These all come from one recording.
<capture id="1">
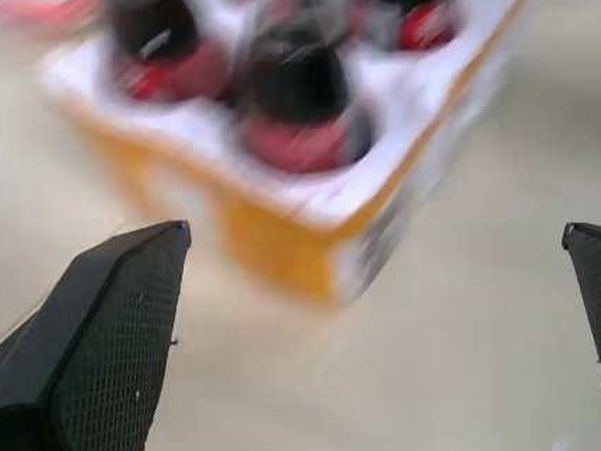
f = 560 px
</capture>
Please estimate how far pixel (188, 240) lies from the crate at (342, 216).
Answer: Roughly 11 cm in a straight line.
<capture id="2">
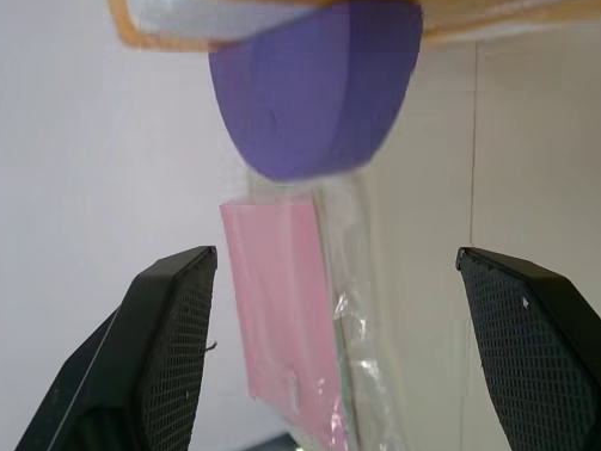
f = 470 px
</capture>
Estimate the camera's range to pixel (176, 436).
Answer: Depth: 7 cm.
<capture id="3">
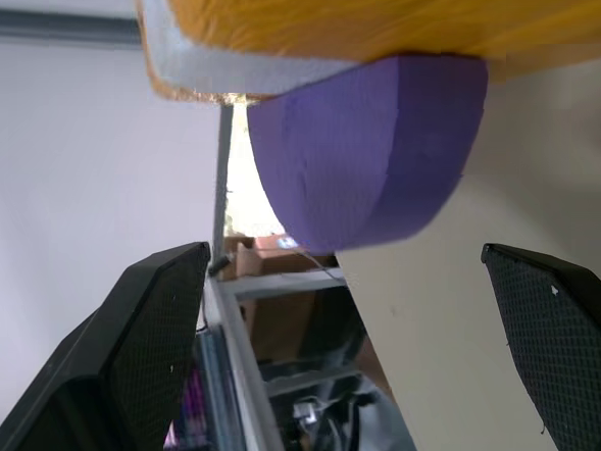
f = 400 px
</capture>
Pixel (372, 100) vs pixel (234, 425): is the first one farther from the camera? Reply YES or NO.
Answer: NO.
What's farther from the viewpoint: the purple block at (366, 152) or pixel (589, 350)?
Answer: The purple block at (366, 152) is further away.
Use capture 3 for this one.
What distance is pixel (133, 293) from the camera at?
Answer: It's roughly 7 cm from the lens.
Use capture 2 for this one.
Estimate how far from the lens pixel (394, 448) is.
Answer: Close to 37 cm.
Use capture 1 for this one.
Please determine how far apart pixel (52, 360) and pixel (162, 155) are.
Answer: The distance is about 19 cm.
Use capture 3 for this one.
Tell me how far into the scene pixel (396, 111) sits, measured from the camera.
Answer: About 8 cm.
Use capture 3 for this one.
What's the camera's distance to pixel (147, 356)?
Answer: 7 cm from the camera.
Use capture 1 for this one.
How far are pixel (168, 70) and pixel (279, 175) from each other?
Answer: My estimate is 7 cm.
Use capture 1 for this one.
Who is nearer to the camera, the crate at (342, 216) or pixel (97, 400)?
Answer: pixel (97, 400)
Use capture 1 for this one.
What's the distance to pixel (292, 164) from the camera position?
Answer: Somewhere near 22 cm.
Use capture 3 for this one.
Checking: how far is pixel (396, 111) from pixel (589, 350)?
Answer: Somewhere around 5 cm.
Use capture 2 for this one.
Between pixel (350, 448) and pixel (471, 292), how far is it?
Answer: It's about 39 cm.
